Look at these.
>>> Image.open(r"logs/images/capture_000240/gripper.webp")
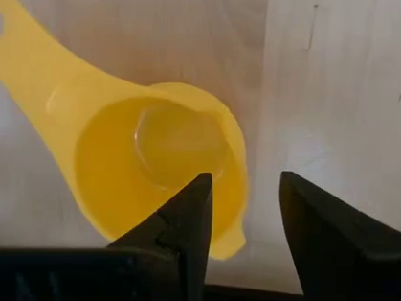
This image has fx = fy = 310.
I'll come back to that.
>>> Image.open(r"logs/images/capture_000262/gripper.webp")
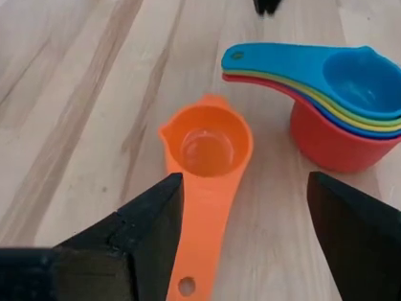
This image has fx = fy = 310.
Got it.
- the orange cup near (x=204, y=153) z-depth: 9.1 inches.
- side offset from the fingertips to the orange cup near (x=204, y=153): 0.7 inches to the left.
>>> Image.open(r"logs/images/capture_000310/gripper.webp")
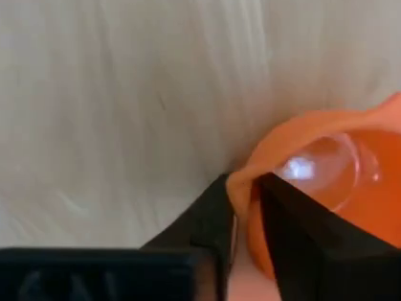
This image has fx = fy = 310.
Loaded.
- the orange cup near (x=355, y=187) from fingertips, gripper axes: 1.6 inches to the right, 0.1 inches down, 0.0 inches forward.
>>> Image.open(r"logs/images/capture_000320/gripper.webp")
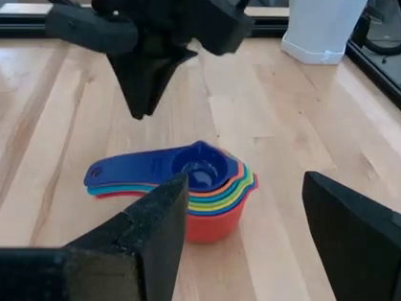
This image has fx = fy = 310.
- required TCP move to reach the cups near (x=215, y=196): 0.4 inches to the left, 3.3 inches down, 4.9 inches forward.
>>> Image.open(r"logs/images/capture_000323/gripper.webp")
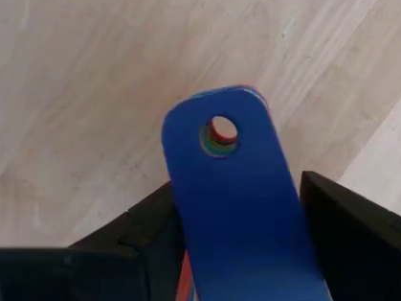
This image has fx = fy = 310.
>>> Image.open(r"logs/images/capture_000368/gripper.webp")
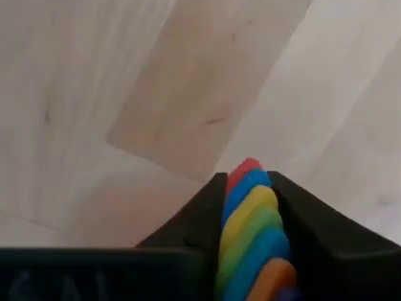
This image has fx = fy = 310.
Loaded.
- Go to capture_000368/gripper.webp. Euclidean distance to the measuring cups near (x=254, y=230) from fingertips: 1.3 inches.
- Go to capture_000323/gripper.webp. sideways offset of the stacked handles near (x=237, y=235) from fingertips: 0.2 inches to the left.
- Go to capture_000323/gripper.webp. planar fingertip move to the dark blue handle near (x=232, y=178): 0.2 inches to the left, 0.7 inches up.
